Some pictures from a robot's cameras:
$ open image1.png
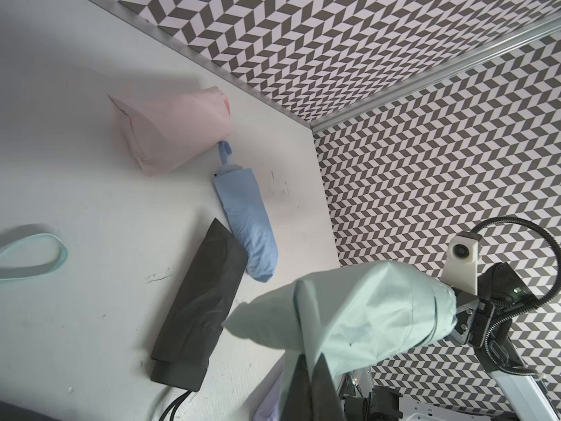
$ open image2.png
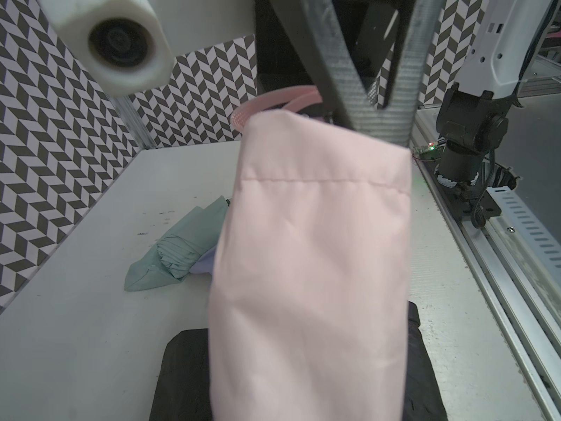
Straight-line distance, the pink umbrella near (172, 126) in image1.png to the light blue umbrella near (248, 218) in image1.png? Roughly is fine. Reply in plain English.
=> The light blue umbrella near (248, 218) in image1.png lies at a distance from the pink umbrella near (172, 126) in image1.png of about 0.15 m.
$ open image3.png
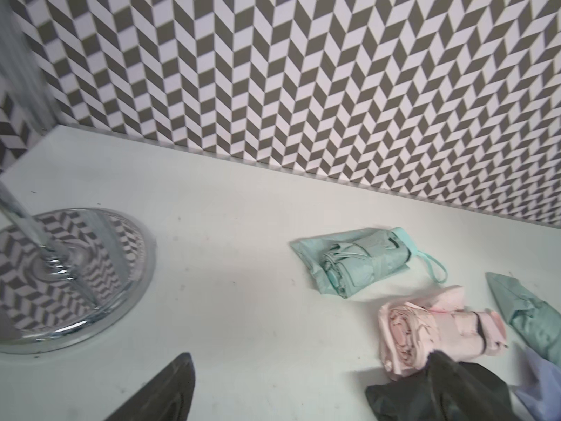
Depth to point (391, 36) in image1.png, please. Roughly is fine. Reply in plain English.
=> Point (391, 36) in image1.png appears at a camera distance of 0.49 m.
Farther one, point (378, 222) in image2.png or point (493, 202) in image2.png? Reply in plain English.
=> Looking at point (378, 222) in image2.png and point (493, 202) in image2.png, the one further back is point (493, 202) in image2.png.
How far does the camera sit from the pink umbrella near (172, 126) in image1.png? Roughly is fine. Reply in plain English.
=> Along the camera's viewing axis, the pink umbrella near (172, 126) in image1.png is 0.30 m out.
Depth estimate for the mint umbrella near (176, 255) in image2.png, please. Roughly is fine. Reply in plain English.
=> The z-distance from the camera to the mint umbrella near (176, 255) in image2.png is 0.35 m.
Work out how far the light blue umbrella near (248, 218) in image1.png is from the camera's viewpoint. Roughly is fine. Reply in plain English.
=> The camera sees the light blue umbrella near (248, 218) in image1.png at a depth of 0.37 m.
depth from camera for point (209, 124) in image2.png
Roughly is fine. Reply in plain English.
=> The camera is separated from point (209, 124) in image2.png by 0.70 m.
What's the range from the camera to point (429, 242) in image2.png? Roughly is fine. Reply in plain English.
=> Point (429, 242) in image2.png has a depth from the camera of 0.33 m.
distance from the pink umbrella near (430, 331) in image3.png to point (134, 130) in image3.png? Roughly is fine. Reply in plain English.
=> Measured point to point, the pink umbrella near (430, 331) in image3.png and point (134, 130) in image3.png are 0.54 m apart.
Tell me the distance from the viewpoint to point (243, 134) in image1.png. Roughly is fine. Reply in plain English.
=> Point (243, 134) in image1.png sits 0.49 m from the camera.
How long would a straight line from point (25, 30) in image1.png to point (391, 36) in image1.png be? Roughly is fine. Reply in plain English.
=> The distance of point (25, 30) in image1.png from point (391, 36) in image1.png is about 0.55 m.
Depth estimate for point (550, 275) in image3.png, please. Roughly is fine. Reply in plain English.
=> Seen from the camera, point (550, 275) in image3.png lies at a depth of 0.43 m.
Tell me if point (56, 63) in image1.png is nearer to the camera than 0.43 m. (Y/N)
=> Y
